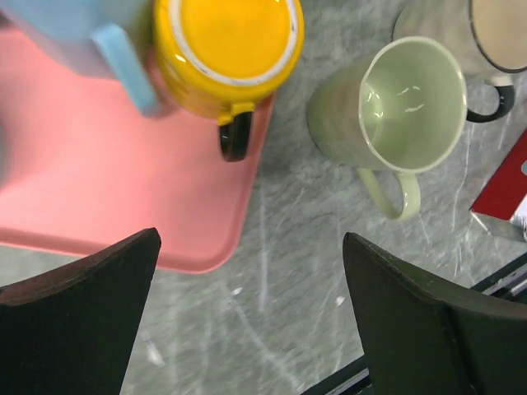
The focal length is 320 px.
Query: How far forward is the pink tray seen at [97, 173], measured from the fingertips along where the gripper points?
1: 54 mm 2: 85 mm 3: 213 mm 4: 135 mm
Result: 2
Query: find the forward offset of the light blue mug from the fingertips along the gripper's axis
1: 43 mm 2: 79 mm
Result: 2
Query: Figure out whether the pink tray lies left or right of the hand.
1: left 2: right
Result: 1
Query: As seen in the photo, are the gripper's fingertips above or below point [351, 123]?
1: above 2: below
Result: 2
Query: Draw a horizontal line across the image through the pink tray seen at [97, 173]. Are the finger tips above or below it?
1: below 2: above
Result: 1
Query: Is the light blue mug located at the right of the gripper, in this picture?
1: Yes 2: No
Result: 2
